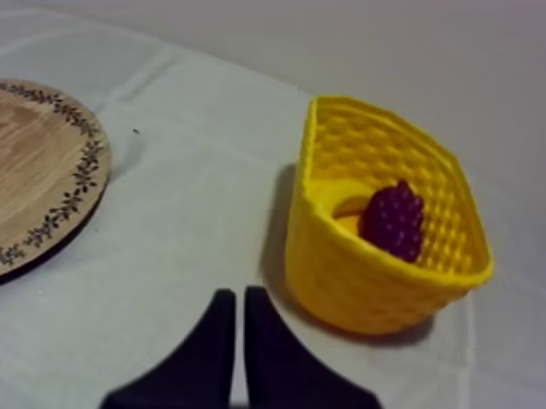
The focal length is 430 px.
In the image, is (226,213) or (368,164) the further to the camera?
(368,164)

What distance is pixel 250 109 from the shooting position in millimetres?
546

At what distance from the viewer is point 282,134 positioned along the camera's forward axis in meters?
0.528

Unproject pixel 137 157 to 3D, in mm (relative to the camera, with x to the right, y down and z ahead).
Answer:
(-136, -48, 411)

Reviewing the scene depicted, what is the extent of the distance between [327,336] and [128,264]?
171mm

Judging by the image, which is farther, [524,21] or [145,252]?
[524,21]

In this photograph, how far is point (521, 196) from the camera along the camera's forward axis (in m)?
0.659

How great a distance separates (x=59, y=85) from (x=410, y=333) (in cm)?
48.0

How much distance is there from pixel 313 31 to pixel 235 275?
412 mm

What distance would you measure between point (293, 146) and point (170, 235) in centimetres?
22.0

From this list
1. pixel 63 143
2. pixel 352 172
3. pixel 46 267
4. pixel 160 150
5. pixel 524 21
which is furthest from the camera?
pixel 524 21

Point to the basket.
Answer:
[360,284]

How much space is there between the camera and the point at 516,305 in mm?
448

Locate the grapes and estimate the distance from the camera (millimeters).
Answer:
(393, 220), 396 millimeters

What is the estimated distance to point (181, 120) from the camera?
1.574 ft

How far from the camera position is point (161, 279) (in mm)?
320

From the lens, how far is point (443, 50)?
0.572 meters

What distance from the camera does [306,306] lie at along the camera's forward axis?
1.101ft

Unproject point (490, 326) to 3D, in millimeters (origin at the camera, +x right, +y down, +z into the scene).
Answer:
(239, 133, 406)
